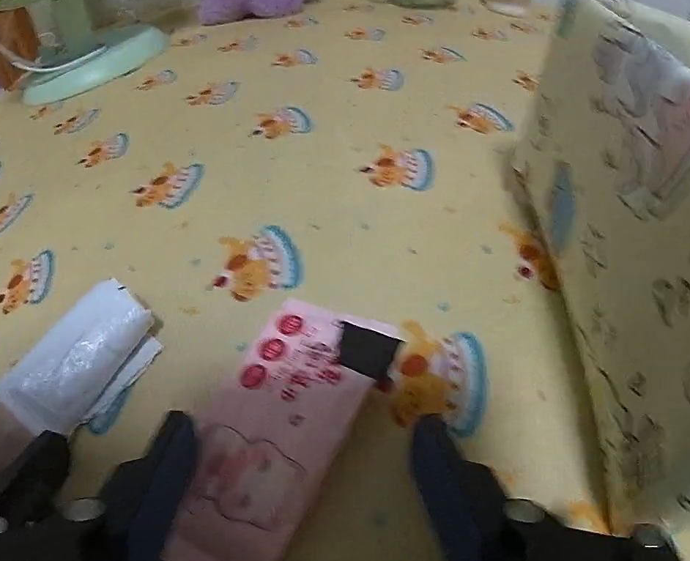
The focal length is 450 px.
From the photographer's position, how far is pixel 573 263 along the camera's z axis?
5.38 inches

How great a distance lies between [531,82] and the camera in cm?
29.8

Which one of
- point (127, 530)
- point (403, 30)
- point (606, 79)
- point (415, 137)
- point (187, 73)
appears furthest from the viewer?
point (403, 30)

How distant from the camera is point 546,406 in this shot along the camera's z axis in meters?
0.131

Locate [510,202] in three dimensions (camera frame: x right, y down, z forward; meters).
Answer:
(0.077, -0.037, 0.199)

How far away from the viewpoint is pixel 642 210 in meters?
0.093

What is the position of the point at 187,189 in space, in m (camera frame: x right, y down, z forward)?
(-0.079, -0.047, 0.217)

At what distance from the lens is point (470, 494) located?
79 mm

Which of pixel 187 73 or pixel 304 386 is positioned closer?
pixel 304 386

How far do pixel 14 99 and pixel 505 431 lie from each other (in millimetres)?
554

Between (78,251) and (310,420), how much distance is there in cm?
14.6

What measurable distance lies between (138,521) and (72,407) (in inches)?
2.97

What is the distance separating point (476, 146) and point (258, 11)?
0.349 meters

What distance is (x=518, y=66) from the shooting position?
31.9cm

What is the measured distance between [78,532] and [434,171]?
0.674 ft

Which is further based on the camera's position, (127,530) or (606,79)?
(606,79)

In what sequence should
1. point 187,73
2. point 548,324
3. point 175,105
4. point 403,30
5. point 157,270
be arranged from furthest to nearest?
point 403,30 → point 187,73 → point 175,105 → point 157,270 → point 548,324

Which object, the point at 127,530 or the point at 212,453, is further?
the point at 212,453

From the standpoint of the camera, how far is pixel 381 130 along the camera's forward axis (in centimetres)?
24.5

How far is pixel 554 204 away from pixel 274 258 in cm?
11.1

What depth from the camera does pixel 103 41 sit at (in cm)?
39.9

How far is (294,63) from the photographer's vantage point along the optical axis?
329 millimetres

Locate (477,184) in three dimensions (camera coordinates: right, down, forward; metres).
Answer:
(0.065, -0.047, 0.209)
